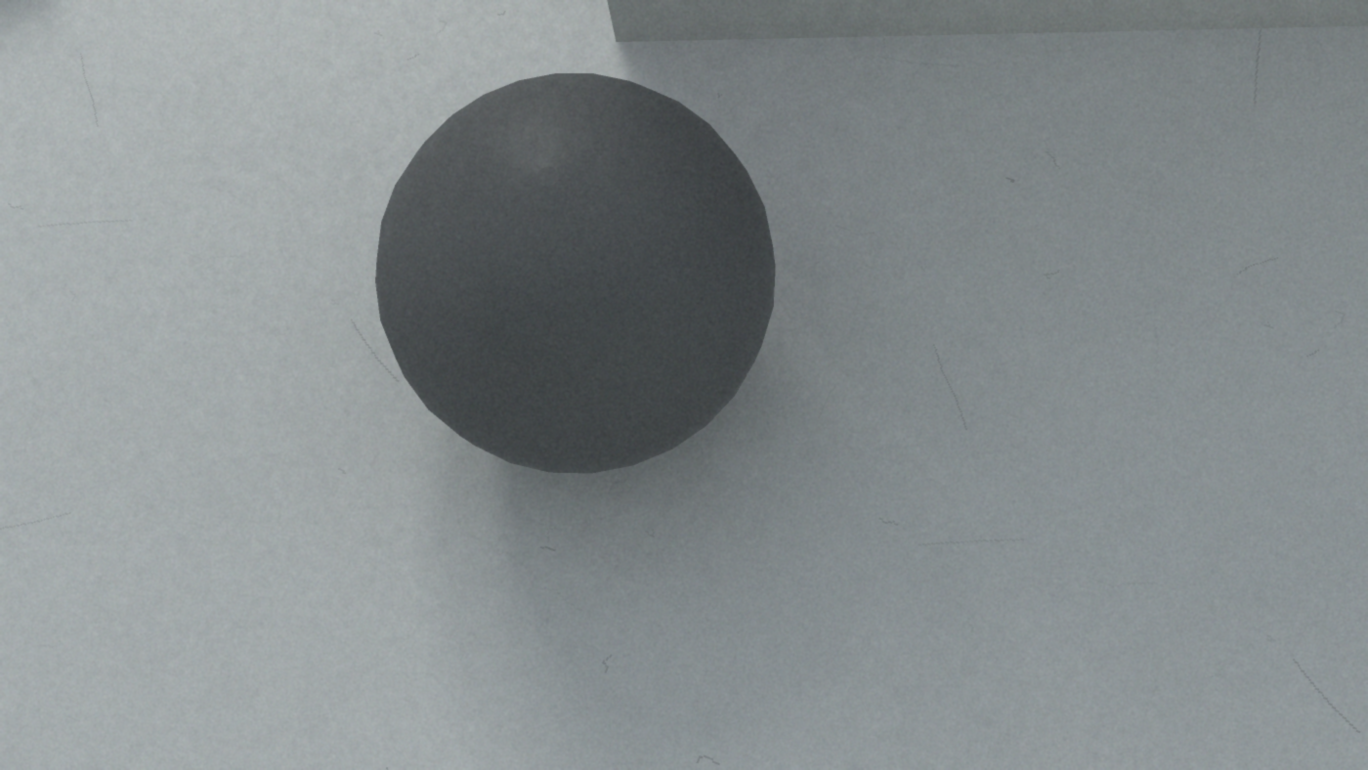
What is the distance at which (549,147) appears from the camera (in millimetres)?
329

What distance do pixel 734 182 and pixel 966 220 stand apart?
5.6 cm

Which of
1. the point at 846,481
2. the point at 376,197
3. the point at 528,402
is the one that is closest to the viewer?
the point at 528,402

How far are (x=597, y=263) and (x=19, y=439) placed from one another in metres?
0.110

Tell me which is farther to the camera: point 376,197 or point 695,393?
point 376,197

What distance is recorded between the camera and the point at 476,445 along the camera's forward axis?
13.75 inches

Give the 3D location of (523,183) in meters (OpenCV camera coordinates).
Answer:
(-0.021, -0.027, 0.327)

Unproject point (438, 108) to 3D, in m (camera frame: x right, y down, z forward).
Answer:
(-0.040, -0.045, 0.399)

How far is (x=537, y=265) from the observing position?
324mm

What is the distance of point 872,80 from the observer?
39.4 centimetres

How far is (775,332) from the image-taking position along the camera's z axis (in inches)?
14.86

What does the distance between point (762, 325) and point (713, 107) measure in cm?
6.1

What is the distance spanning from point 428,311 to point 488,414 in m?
0.016

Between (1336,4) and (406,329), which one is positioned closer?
(406,329)

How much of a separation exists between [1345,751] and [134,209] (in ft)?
0.668

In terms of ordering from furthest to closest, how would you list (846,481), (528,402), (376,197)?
(376,197) → (846,481) → (528,402)

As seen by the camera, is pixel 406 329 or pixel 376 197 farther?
pixel 376 197

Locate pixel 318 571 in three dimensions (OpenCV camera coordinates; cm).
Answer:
(-5.4, 2.8, 36.8)

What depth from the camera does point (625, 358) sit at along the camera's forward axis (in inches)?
12.92

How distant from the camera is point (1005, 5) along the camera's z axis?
388 mm

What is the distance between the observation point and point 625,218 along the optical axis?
1.070 ft

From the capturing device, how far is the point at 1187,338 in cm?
37.1

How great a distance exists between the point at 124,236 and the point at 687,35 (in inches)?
3.77
